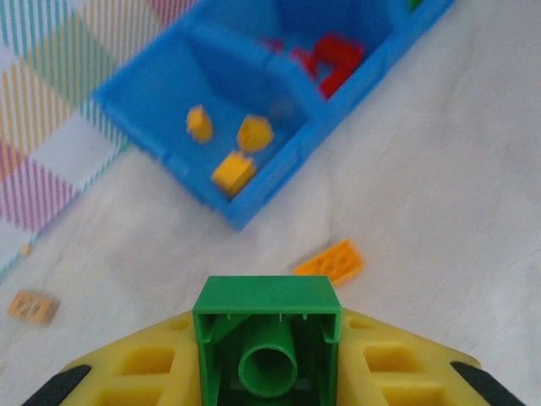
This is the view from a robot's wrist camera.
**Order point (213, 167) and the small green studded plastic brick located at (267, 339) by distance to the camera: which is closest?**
Should be the small green studded plastic brick located at (267, 339).

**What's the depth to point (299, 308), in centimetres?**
Maybe 7 cm.

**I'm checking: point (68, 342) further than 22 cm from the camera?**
yes

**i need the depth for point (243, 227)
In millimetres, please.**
The depth is 388 mm.

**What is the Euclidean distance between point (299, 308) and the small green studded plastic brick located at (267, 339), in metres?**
Looks like 0.01 m.

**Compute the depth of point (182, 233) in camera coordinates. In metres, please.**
It's 0.41 m away.

